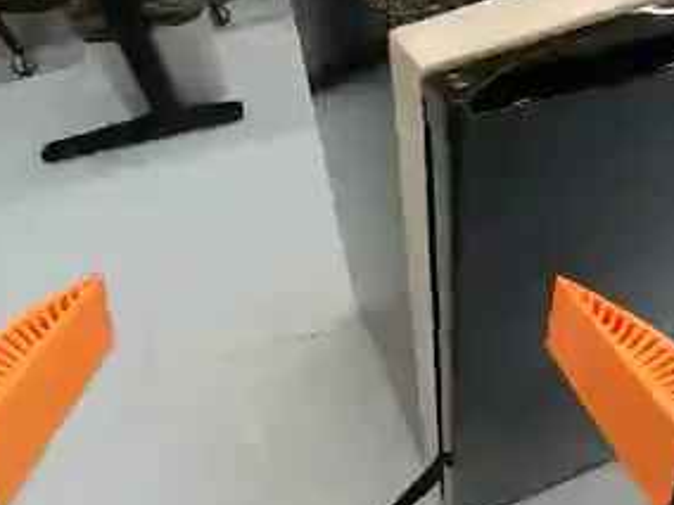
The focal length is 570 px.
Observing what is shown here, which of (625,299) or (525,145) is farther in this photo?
(625,299)

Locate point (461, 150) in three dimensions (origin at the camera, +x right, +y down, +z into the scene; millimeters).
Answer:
(72, -60, 323)

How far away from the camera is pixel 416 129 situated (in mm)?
362

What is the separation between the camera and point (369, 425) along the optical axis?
99.2 cm

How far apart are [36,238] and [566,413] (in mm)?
1203

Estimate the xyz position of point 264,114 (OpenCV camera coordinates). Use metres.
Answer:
(-0.199, -0.381, 1.524)

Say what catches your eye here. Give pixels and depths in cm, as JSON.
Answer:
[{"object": "cream strip", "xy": [418, 188], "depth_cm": 40.5}]

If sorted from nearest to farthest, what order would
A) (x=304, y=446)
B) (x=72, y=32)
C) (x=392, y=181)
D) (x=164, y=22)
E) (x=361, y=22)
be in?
(x=361, y=22) → (x=392, y=181) → (x=304, y=446) → (x=164, y=22) → (x=72, y=32)

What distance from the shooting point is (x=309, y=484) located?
951mm

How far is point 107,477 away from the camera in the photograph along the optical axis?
1.00m

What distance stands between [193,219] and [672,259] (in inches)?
40.78

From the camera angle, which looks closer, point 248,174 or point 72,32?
point 248,174

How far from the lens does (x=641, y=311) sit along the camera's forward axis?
568 millimetres

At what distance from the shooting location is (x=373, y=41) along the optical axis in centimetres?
38.1

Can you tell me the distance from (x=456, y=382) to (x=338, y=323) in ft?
1.87

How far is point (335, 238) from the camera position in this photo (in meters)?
1.23

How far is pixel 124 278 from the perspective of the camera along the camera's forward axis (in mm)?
1245

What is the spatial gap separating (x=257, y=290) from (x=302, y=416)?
277 mm
